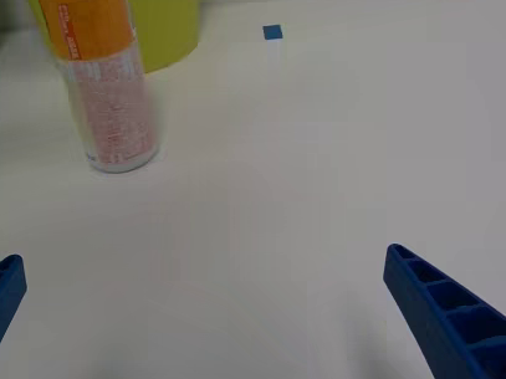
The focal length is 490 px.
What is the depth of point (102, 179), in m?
0.34
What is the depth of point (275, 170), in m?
0.32
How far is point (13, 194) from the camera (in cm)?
33.5
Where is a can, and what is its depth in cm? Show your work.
Position in the image: (97, 70)
Edges: (63, 75), (140, 58)
Apparent size = sqrt((140 - 63)^2 + (75 - 58)^2) = 79 px
Actual size: about 4.9 cm
Depth = focal length * actual size / apparent size = 490 * 4.9 / 79 = 30.4 cm
